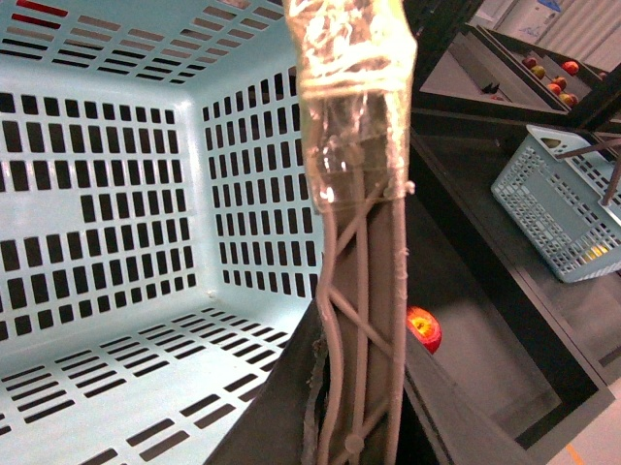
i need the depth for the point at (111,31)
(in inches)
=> It's roughly 9.6 in from the lens.
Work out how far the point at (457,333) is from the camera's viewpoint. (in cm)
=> The depth is 68.5 cm.
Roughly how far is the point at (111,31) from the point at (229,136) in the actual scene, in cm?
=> Looks like 11.4 cm.
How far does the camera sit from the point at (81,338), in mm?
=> Maybe 297 mm.
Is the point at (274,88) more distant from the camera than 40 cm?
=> No.
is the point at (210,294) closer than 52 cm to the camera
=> Yes.
